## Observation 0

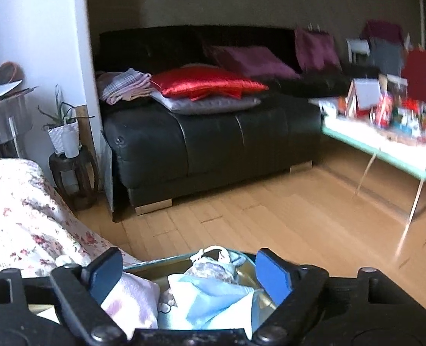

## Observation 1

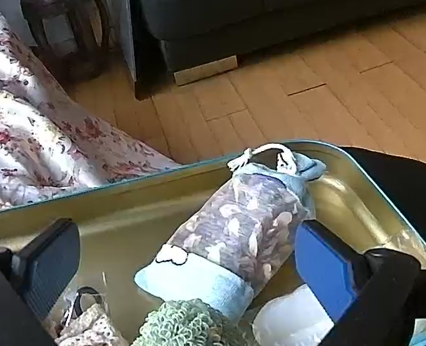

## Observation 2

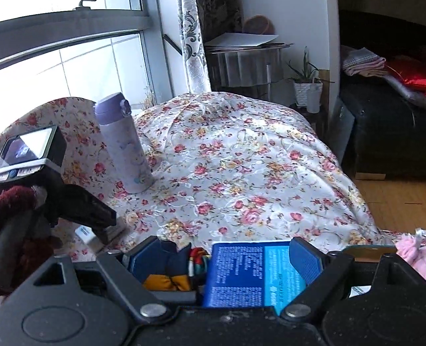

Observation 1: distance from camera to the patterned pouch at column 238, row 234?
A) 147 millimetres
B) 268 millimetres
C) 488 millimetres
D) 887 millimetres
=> B) 268 millimetres
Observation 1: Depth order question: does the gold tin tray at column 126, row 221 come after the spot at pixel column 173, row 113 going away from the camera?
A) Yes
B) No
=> B) No
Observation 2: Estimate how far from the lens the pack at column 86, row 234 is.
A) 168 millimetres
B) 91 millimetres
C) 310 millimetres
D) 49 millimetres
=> C) 310 millimetres
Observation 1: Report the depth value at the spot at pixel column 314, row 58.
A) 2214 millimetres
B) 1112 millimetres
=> B) 1112 millimetres
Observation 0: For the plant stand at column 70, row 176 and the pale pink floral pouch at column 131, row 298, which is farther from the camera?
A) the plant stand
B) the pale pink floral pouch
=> A) the plant stand
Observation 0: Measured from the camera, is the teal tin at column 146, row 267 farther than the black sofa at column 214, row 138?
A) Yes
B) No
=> B) No
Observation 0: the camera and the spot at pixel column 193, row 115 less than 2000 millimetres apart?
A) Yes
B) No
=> A) Yes
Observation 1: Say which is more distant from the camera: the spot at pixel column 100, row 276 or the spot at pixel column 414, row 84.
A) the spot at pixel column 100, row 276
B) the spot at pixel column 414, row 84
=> B) the spot at pixel column 414, row 84
